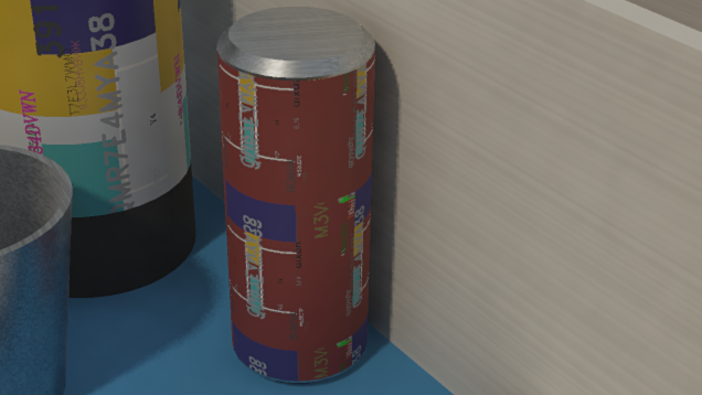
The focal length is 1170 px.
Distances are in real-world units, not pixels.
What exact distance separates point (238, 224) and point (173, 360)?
7.5cm

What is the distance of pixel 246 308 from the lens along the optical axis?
16.81 inches

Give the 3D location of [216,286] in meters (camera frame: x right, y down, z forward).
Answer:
(-0.057, 0.038, 0.494)

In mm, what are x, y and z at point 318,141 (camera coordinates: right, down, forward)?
(-11, -18, 383)

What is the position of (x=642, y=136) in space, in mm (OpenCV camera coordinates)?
(80, -17, 319)

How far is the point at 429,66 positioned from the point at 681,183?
0.347ft

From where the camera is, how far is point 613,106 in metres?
0.325

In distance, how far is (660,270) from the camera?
329mm

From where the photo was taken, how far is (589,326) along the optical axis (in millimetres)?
361

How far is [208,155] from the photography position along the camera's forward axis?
1.807 feet

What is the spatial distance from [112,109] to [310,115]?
4.10 inches

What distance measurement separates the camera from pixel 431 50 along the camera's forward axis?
0.385 meters

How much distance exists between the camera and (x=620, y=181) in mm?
332

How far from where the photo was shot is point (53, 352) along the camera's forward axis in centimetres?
41.0

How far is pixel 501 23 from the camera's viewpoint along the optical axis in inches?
13.90
